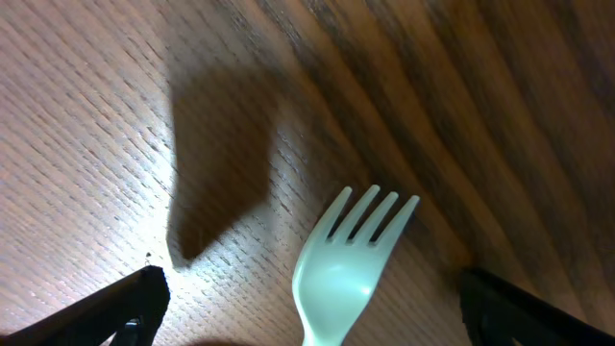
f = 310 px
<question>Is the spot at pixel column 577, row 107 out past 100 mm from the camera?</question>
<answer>No</answer>
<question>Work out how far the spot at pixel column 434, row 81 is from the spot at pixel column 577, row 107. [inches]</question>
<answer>About 1.3 in</answer>
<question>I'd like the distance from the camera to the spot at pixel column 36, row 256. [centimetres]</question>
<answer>About 10.5 cm</answer>
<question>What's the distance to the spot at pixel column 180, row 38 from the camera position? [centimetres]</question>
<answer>About 7.1 cm</answer>
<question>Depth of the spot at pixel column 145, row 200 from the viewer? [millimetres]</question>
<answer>About 91 mm</answer>
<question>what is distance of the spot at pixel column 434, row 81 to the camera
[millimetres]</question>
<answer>About 71 mm</answer>
